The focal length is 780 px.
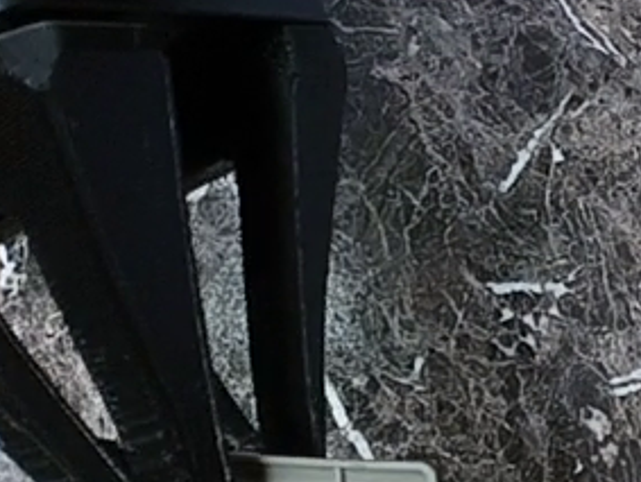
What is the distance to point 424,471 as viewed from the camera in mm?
100

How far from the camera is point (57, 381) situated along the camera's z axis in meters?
0.307

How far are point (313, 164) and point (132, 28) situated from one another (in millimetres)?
42

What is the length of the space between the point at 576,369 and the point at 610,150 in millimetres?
132

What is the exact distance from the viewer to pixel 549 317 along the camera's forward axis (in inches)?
13.43

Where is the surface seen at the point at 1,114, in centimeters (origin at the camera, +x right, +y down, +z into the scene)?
(-3.3, -1.2, 7.4)

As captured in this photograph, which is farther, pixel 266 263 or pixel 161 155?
pixel 266 263

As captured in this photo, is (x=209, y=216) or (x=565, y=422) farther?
(x=209, y=216)

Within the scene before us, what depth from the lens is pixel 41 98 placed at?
7.1cm

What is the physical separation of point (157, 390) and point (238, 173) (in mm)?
41

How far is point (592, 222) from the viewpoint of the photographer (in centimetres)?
36.9

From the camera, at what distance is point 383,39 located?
16.43 inches

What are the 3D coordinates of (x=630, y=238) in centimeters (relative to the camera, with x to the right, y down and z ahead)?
(15.4, 0.0, 36.6)

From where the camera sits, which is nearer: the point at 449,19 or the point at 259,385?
the point at 259,385

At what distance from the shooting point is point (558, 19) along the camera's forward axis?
441 mm

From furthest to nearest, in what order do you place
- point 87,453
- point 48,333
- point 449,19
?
point 449,19 > point 48,333 > point 87,453

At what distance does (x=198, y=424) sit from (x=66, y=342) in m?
0.242

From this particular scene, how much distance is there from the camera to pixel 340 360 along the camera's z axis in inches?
12.72

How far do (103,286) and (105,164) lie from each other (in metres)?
0.013

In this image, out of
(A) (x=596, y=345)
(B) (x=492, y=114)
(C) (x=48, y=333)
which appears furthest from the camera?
(B) (x=492, y=114)

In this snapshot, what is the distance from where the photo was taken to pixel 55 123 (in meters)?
0.073

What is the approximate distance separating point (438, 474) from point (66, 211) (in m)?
0.255

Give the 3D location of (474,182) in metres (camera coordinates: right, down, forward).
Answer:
(0.076, -0.029, 0.375)
